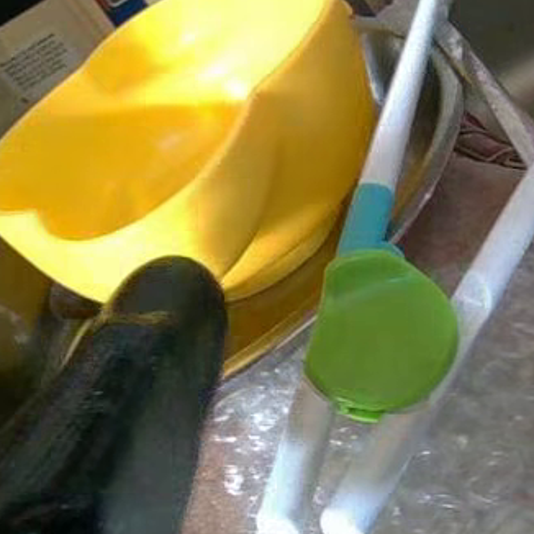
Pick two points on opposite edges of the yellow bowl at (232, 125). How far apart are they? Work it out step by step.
Actual span ~ 9.5 cm
Endpoints: (61, 284), (353, 15)
Span in the image = sqrt((353 - 61)**2 + (284 - 15)**2) = 397 px
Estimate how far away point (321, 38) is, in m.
0.150
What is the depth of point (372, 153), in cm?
12.6
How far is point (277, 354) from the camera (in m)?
0.134
